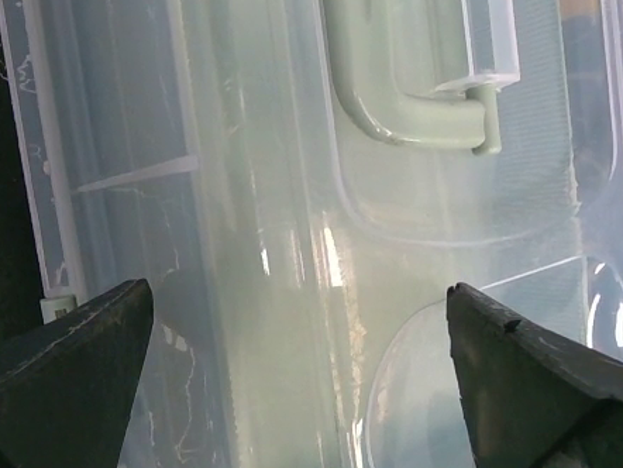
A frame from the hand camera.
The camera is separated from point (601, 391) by 3 inches.
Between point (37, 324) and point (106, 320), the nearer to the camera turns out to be point (106, 320).
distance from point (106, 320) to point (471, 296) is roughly 3 inches
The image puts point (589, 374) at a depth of 3 inches.
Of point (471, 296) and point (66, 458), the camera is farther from point (471, 296).
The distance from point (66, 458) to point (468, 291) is 4 inches.
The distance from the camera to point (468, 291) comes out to 5 inches.
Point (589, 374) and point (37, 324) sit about 11 inches from each other.
